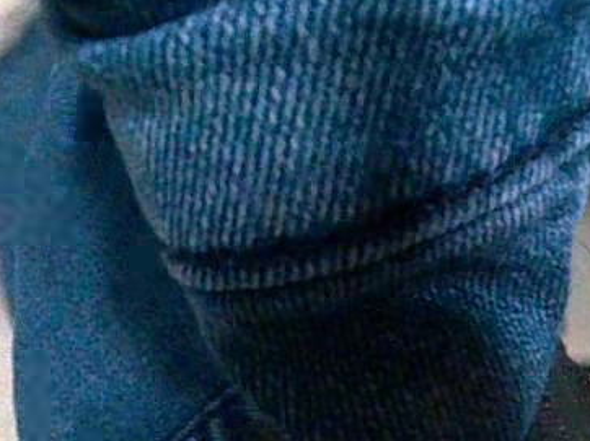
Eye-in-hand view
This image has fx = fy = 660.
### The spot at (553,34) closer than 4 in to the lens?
Yes.

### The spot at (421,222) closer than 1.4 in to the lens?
No.

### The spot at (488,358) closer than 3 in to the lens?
Yes.

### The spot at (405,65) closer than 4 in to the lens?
Yes.

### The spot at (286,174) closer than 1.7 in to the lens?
No.

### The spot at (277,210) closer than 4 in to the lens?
Yes.

